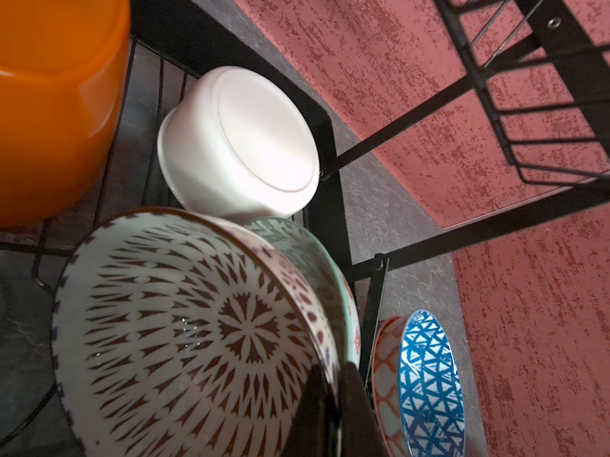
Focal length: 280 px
Q1. Let me know the depth of the white bowl at (244, 142). Answer in a sentence.
A1. The distance between the lens and the white bowl at (244, 142) is 6.8 in.

Q2. Let me know the depth of the orange lattice bowl at (386, 368). Answer in a sentence.
A2. The distance between the lens and the orange lattice bowl at (386, 368) is 7.7 in.

Q3. Let me know the depth of the surface at (169, 39). Answer in a sentence.
A3. The distance between the lens and the surface at (169, 39) is 8.6 in.

Q4. Let me know the depth of the surface at (216, 157). Answer in a sentence.
A4. The distance between the lens and the surface at (216, 157) is 6.3 in.

